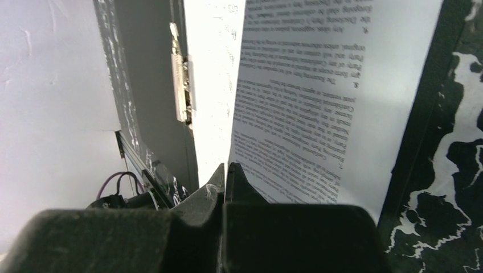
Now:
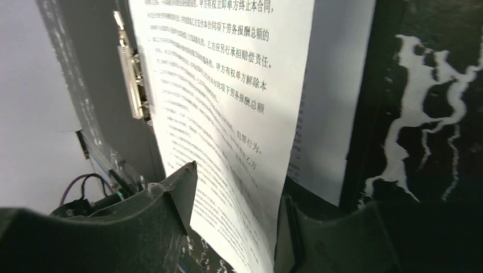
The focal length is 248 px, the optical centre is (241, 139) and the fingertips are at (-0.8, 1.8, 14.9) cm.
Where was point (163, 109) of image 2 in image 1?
[204, 114]
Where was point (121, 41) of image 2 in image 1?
[173, 50]
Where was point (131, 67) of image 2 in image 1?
[180, 73]
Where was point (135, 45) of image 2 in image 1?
[186, 53]
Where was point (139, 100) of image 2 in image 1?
[185, 104]
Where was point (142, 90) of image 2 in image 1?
[187, 95]
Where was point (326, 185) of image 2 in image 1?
[368, 196]
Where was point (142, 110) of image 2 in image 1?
[186, 114]
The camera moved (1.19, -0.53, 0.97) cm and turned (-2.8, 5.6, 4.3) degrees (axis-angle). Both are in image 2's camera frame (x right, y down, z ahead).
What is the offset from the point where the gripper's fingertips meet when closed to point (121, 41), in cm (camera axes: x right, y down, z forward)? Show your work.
In image 1: (173, 50)
Lens distortion: small, but the shift is too small to rely on once the turn is undone
Estimated depth ≈ 22.7 cm
Right of the camera ≈ -11.2 cm
Down from the camera ≈ -9.0 cm
Offset = (right, down, depth) - fingertips = (-11.2, -9.0, 22.7) - (-0.8, 1.8, 14.9) = (-10.4, -10.8, 7.8) cm
Between the fingers? no
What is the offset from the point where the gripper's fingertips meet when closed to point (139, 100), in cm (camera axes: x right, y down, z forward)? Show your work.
In image 1: (185, 104)
Lens distortion: small
Without the rotation = (185, 104) rotated by (2.8, -5.6, -4.3) degrees = (155, 96)
Shift in x = 155 - 139 = 16 px
Pixels from centre = 155 - 241 = -86 px
Depth = (focal length × move right - pixels from centre × move ahead) / shift = (248 × 1.19 - (-86) × 0.97) / 16 = (295.12 - (-83.42)) / 16 = 378.54 / 16 = 23.7 cm
Right of the camera = (x - centre x) × depth / focal length = (139 - 241) × 23.7 / 248 = -9.7 cm
Down from the camera = (y - centre y) × depth / focal length = (100 - 139) × 23.7 / 248 = -3.7 cm
Offset = (right, down, depth) - fingertips = (-9.7, -3.7, 23.7) - (-0.8, 1.8, 14.9) = (-8.9, -5.5, 8.8) cm
Between the fingers? no
